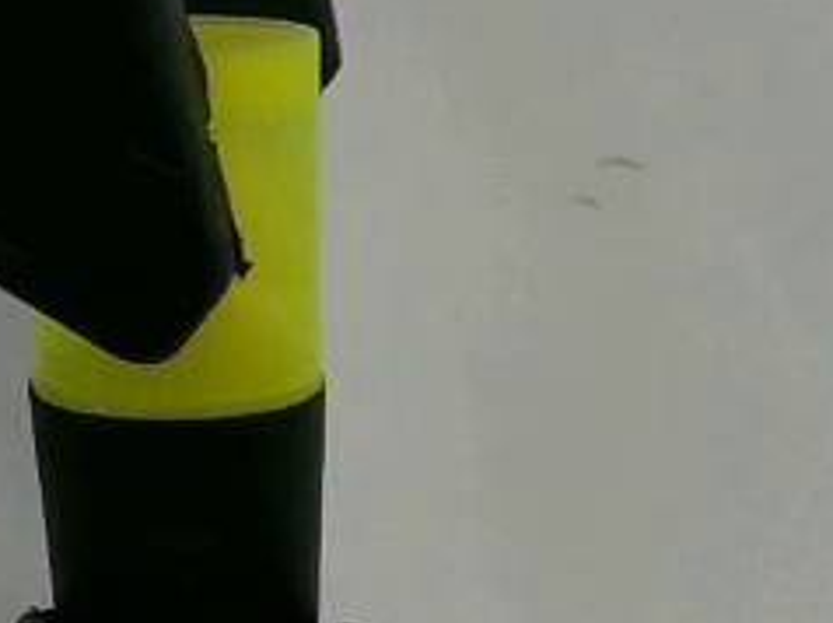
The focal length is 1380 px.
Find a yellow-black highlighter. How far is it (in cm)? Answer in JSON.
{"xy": [183, 460], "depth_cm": 12.2}
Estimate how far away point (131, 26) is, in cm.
9.6
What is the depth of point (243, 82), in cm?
11.5
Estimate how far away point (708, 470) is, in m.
0.384
